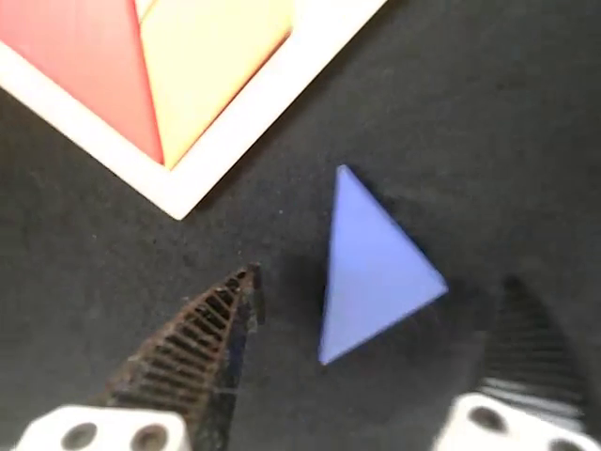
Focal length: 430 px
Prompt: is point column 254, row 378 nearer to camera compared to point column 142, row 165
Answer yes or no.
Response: no

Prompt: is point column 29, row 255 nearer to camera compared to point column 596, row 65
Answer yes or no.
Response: no

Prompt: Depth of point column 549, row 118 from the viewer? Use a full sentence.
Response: Judging by eye, point column 549, row 118 is 11 centimeters from the camera.

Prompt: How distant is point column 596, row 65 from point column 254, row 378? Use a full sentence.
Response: The straight-line distance between point column 254, row 378 and point column 596, row 65 is 14 centimeters.

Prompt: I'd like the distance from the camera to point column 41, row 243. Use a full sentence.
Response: The distance between the lens and point column 41, row 243 is 13 centimeters.

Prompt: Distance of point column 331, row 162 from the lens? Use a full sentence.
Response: The distance between the camera and point column 331, row 162 comes out to 12 centimeters.

